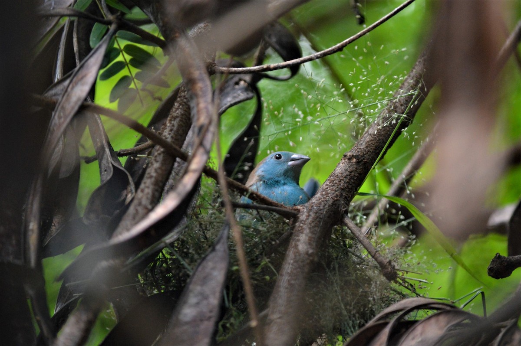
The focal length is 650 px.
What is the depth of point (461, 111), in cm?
35.4
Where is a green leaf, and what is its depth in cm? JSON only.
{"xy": [430, 230], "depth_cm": 37.0}
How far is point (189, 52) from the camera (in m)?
0.31
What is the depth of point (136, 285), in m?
0.35
